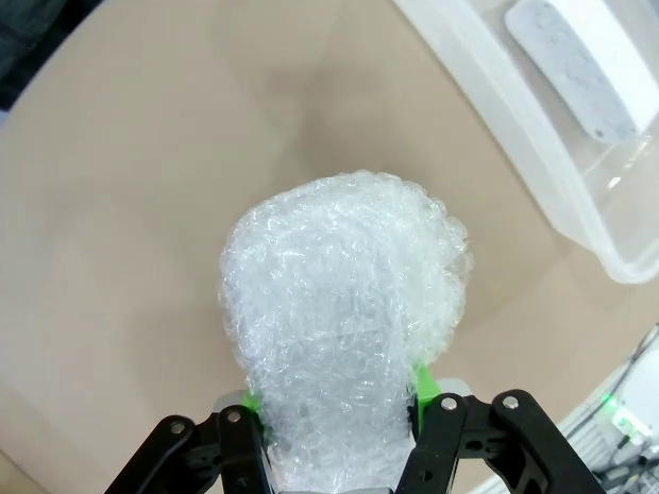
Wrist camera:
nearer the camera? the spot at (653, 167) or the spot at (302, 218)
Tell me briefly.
That would be the spot at (302, 218).

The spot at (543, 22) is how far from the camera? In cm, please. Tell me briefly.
Estimated at 21.1 centimetres.

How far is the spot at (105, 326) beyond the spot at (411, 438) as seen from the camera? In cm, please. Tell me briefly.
Looks like 17.1 centimetres.

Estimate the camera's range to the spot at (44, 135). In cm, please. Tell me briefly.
24.7 centimetres.

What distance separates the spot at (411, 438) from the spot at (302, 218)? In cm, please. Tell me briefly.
My estimate is 7.7 centimetres.

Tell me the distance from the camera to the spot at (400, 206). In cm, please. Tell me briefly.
Looks like 11.4 centimetres.

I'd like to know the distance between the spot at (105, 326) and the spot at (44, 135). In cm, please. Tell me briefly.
Looks like 16.9 centimetres.

